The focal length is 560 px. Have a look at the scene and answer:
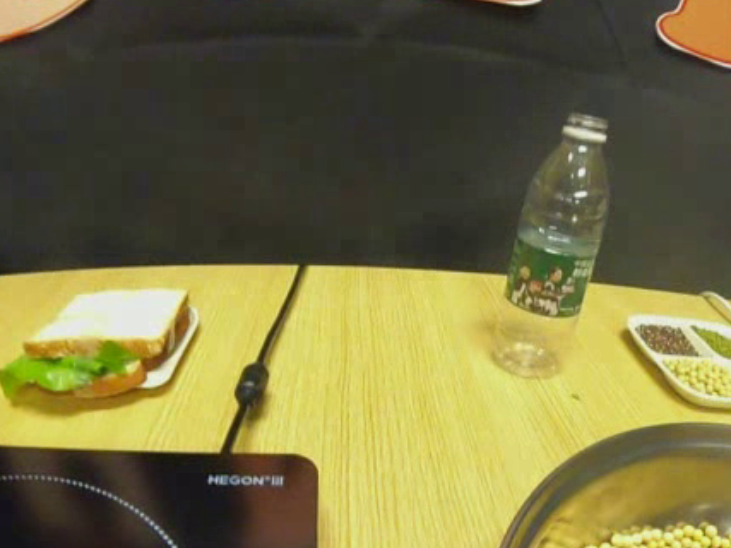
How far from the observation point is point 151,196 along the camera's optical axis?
643 millimetres

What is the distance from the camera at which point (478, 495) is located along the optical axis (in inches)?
10.89

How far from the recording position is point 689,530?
8.55 inches

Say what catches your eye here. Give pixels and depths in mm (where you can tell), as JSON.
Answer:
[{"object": "black cable", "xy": [257, 370]}, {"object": "water bottle", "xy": [557, 250]}, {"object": "plate", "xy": [172, 362], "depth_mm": 381}]

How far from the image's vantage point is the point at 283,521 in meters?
0.20

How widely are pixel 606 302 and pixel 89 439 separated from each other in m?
0.54

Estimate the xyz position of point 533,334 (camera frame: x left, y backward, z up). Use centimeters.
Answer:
(-12.6, -39.8, -5.0)

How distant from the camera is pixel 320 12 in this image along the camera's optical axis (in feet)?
1.84

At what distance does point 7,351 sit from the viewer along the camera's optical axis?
1.362 ft

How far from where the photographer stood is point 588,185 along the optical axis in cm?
36.3

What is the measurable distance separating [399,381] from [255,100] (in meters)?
0.41

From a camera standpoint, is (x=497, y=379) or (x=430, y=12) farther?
(x=430, y=12)

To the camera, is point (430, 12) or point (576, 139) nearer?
point (576, 139)

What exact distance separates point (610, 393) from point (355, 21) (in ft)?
1.70

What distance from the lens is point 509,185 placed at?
0.66m

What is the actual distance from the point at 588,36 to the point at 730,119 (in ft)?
0.80

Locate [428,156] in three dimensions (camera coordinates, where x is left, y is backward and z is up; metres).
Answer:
(-0.069, -0.642, 0.161)

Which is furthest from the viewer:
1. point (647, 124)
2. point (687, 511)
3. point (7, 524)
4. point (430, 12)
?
point (647, 124)
